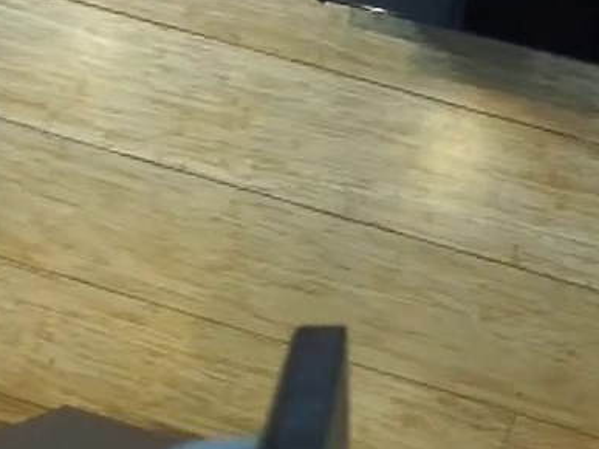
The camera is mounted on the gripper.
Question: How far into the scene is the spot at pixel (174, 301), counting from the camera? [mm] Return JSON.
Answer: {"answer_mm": 1272}

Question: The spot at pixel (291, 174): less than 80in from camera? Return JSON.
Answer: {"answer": true}

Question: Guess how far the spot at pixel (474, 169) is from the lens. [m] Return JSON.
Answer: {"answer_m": 1.195}

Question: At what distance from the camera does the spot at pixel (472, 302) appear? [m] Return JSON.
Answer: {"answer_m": 1.204}

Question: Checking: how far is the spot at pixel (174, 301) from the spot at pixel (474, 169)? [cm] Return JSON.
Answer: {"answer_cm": 36.0}

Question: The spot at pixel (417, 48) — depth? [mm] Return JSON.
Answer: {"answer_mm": 1201}

